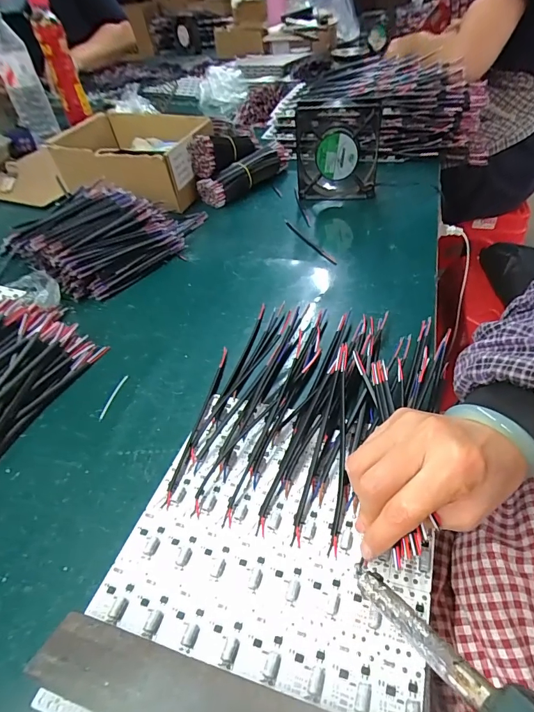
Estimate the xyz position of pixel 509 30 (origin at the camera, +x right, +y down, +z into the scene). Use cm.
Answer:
(49.4, -64.7, 82.9)

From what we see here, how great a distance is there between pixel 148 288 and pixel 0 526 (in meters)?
0.32

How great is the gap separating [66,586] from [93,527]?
0.04 metres

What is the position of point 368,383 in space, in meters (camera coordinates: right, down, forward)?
(0.088, 0.026, 0.318)

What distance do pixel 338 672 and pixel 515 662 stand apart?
125mm

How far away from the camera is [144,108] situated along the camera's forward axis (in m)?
1.23

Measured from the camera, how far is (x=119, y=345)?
0.43m

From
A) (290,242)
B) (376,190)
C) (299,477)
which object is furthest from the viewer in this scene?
(376,190)

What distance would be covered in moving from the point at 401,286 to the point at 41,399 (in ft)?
1.33

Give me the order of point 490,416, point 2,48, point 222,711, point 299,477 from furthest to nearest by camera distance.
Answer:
point 2,48 → point 299,477 → point 490,416 → point 222,711

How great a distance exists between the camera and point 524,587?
0.744 ft

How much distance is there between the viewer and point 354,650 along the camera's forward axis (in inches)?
7.50

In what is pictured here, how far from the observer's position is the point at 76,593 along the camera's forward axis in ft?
0.78

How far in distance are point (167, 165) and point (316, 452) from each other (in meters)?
0.52

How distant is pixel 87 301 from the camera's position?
0.50 m

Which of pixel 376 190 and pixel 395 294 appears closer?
pixel 395 294

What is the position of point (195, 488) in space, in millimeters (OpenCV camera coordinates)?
(-54, 103, 281)

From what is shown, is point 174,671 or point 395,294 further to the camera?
point 395,294

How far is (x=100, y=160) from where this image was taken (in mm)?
665

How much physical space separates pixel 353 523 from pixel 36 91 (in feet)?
3.83

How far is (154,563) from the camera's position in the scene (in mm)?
243

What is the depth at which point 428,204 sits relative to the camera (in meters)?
0.59

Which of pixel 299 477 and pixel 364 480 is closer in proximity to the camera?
pixel 364 480
